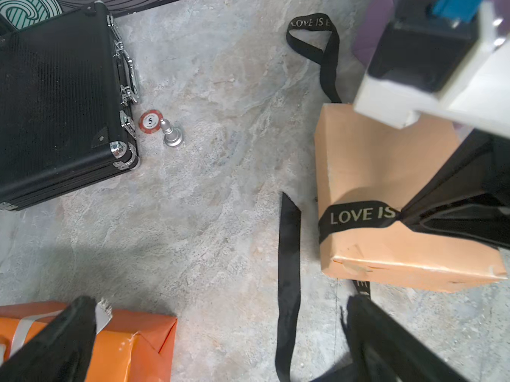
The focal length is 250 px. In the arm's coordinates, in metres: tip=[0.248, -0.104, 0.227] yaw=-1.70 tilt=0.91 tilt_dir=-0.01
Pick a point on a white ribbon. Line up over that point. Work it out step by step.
White ribbon: at (27, 322)
Where the gripper would land: (248, 290)
Offset right in the image ≈ -0.183 m
Offset up in the image ≈ -0.021 m
Image right, in the arm's axes = (cos(yaw), sin(yaw)) = (cos(-1.70), sin(-1.70)) = (-0.129, -0.992)
Image up, in the arm's axes = (-sin(yaw), cos(yaw)) = (0.992, -0.129)
Move = offset right × image right + offset up × image up = -0.183 × (-0.129, -0.992) + (-0.021) × (0.992, -0.129) = (0.003, 0.184) m
New position = tip + move = (0.248, -0.104) + (0.003, 0.184) = (0.251, 0.080) m
Length of the move = √(0.003² + 0.184²) = 0.184 m
Lined up to begin with (within 0.02 m)? 0.184 ≥ 0.02, so no
